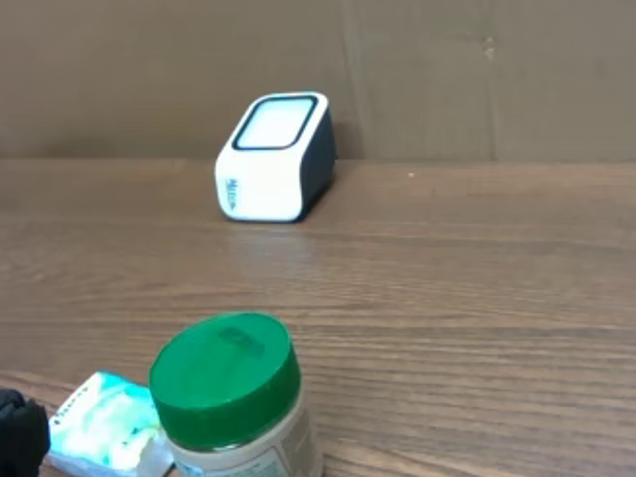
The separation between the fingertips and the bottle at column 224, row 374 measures 7.6 inches.
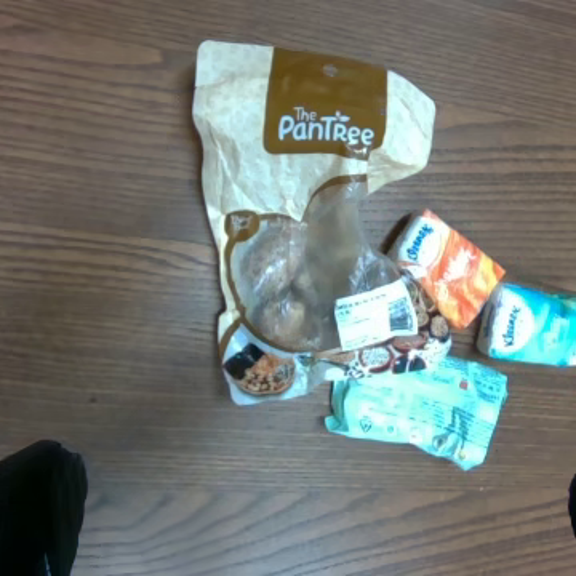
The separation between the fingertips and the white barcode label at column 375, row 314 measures 8.5 inches.
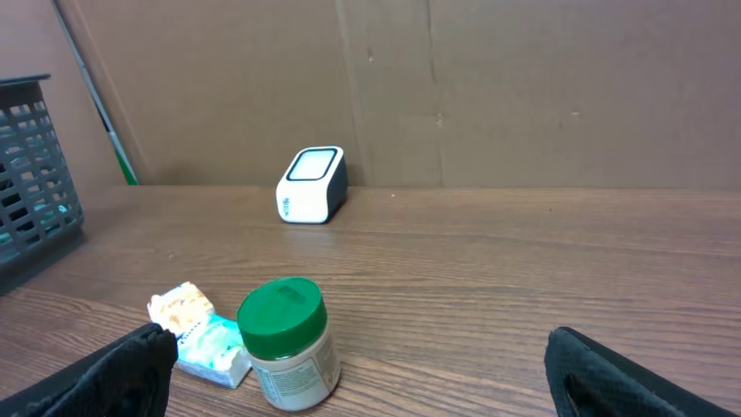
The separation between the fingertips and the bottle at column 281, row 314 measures 7.6 inches.
